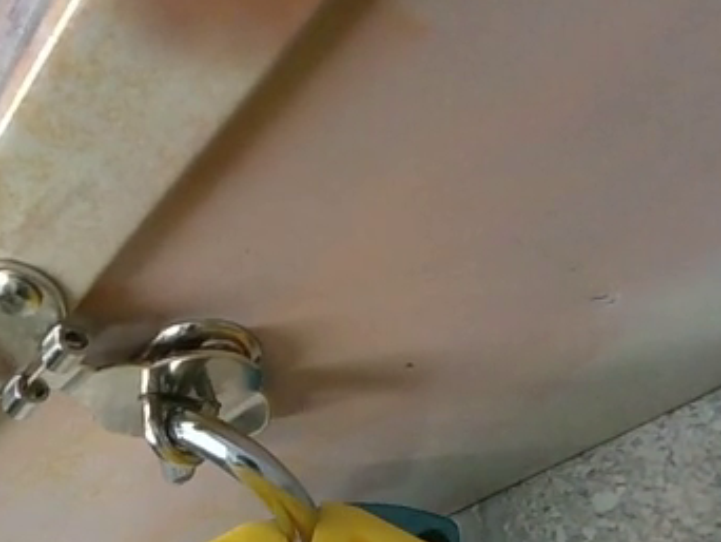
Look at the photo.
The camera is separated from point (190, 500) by 12.3 cm.
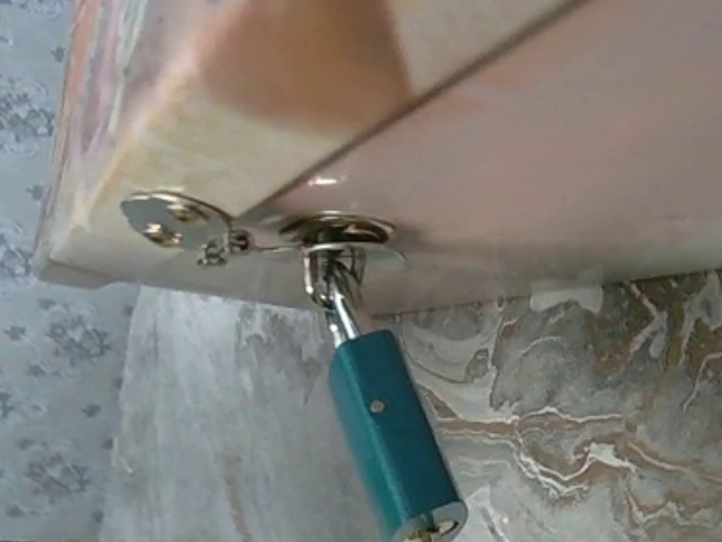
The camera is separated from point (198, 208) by 10.0 cm.
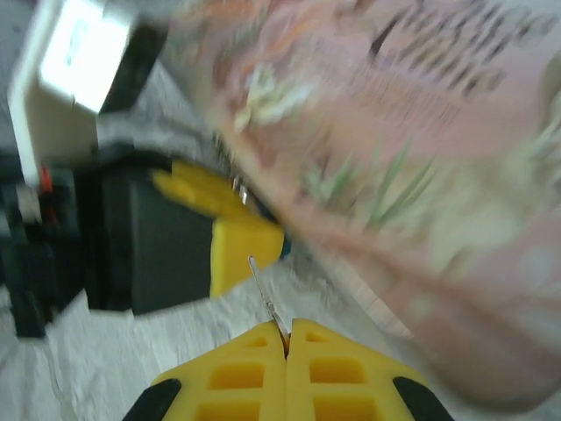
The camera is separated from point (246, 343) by 7.8 cm.
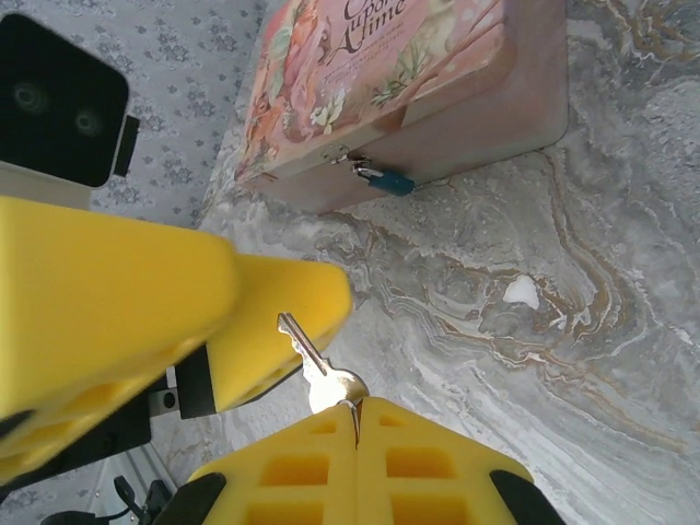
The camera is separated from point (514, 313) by 24.3 cm.
